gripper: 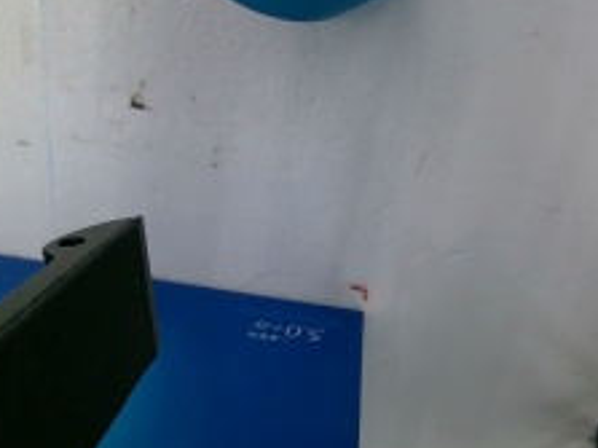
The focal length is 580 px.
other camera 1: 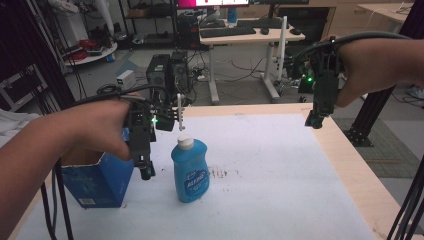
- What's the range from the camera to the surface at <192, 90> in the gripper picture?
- About 26.6 cm.
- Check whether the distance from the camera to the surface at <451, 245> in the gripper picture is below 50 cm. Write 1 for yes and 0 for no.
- 1
